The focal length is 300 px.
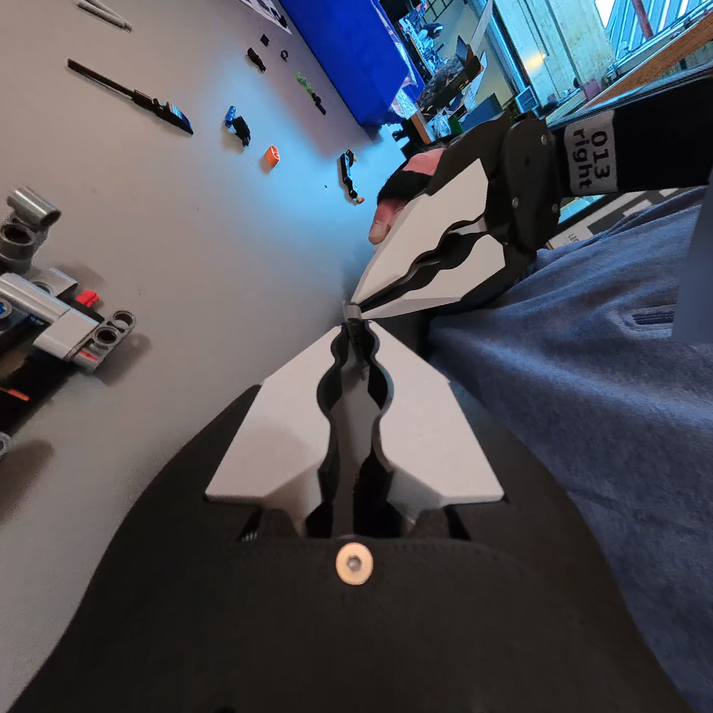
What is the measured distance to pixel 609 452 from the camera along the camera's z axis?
0.531 feet

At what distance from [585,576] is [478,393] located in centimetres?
19.5

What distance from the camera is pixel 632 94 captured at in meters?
0.143

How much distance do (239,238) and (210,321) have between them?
2.71 inches

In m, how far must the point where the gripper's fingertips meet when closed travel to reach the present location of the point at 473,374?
0.134

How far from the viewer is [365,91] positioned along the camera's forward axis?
1.553 ft

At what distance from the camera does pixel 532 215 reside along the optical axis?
0.601ft

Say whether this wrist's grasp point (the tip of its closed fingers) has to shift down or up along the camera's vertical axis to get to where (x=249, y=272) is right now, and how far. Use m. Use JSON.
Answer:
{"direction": "up", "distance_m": 0.036}

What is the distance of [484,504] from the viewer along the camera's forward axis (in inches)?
2.44

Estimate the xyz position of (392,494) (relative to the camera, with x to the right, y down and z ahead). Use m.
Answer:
(0.009, 0.033, 0.071)

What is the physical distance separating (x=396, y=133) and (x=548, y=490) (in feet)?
7.807

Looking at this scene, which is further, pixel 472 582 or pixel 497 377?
pixel 497 377

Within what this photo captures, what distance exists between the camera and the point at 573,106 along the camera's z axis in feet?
14.249

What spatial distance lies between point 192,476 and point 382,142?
0.691m

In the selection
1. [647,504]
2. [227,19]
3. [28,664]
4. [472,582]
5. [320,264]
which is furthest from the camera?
[227,19]

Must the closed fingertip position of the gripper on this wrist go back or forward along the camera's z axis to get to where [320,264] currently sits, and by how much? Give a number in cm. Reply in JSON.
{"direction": "forward", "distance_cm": 9.6}

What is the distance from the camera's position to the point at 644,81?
276.9 centimetres

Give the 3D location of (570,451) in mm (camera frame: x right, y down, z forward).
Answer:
(125, 56, 175)

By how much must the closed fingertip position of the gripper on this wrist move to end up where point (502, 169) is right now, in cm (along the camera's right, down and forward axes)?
(8.1, -8.8, 1.3)

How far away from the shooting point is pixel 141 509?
0.199 ft

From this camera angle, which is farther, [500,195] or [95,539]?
[500,195]

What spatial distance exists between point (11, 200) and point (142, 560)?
0.336ft

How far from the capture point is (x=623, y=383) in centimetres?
17.6

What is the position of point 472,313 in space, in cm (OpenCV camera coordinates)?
(11.7, -4.3, 30.1)

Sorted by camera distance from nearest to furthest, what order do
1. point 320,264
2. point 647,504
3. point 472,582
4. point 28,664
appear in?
point 472,582 → point 28,664 → point 647,504 → point 320,264

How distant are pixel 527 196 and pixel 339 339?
0.152 metres

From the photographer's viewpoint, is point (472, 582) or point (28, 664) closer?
point (472, 582)
